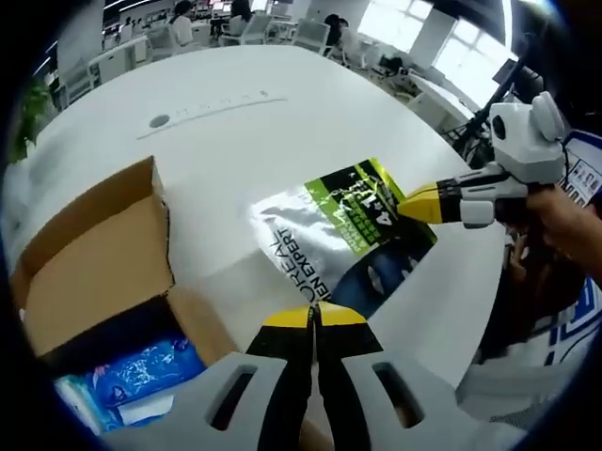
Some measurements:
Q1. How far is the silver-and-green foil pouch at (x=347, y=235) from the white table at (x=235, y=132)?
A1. About 8.8 inches.

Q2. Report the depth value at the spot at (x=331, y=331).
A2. About 2.9 inches.

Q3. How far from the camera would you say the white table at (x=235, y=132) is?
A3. About 10.2 inches.

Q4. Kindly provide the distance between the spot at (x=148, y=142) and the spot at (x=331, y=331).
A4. About 13.0 inches.

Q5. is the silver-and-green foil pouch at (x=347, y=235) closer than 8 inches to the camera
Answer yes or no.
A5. Yes.

